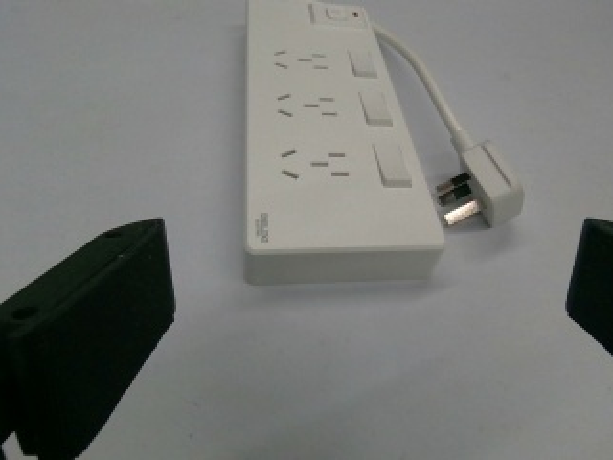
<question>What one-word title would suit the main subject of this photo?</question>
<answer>Sockets</answer>
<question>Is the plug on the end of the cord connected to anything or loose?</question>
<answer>Loose, not plugged in</answer>
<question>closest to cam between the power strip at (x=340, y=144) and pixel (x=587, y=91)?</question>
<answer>the power strip at (x=340, y=144)</answer>
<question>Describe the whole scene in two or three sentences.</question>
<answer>A white power strip with outlets and rocker switches lies on a plain pale surface. Its short white cord ends in a plug with metal prongs resting beside it. Dark gripper fingers show at the left and right edges of the view.</answer>
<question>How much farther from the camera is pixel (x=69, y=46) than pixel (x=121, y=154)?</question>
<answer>2.1 inches</answer>
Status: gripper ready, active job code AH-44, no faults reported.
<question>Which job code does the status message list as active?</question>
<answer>AH-44</answer>
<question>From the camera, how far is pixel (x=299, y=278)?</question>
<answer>7.2 inches</answer>
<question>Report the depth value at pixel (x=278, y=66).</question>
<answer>9.5 inches</answer>
